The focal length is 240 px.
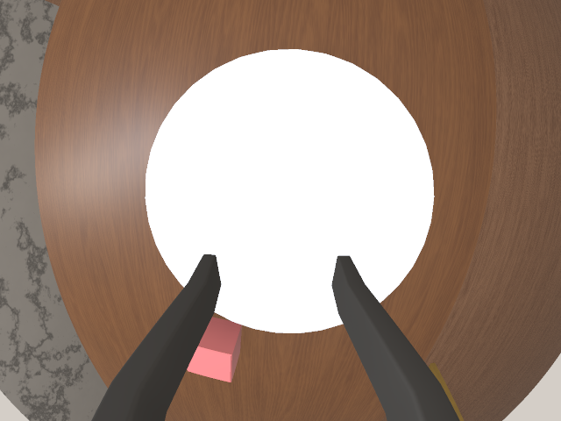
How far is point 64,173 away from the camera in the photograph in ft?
0.676

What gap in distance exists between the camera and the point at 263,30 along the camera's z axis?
0.161 meters

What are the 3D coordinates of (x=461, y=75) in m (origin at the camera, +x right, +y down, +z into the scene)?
(0.172, -0.128, 0.154)

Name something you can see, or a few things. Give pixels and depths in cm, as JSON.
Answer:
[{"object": "plate", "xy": [289, 186], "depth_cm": 18.9}, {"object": "block", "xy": [217, 350], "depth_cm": 18.8}]

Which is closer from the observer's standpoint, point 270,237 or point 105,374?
point 270,237

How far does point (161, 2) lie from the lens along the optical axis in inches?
6.05

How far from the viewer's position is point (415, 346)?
230mm

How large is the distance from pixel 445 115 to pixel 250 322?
268mm

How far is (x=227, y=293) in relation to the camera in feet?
0.690

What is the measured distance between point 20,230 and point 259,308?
21.94 inches

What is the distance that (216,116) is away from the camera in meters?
0.173

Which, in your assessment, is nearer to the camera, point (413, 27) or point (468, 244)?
point (413, 27)

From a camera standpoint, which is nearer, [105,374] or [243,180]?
[243,180]

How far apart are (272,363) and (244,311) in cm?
9.7

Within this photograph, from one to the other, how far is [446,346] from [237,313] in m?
1.696

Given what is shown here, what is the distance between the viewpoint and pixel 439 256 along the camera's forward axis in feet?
0.652

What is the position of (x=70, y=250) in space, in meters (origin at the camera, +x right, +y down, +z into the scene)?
(-0.287, 0.055, 0.233)

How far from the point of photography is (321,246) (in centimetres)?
20.0
